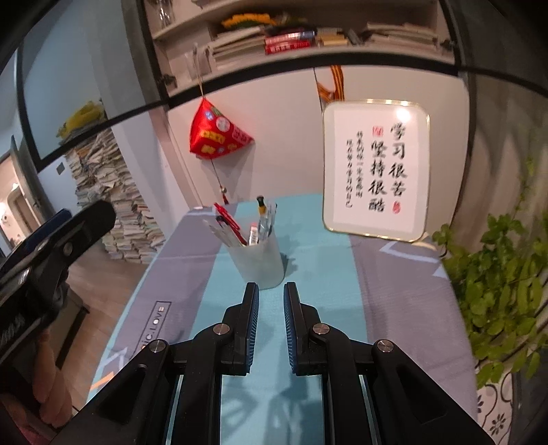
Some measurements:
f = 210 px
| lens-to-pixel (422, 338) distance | 19.2 cm. |
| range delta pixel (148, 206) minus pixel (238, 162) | 12.6 cm. |
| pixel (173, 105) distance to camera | 59.5 cm. |
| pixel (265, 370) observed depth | 21.9 cm. |
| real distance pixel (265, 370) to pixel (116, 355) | 27.1 cm. |
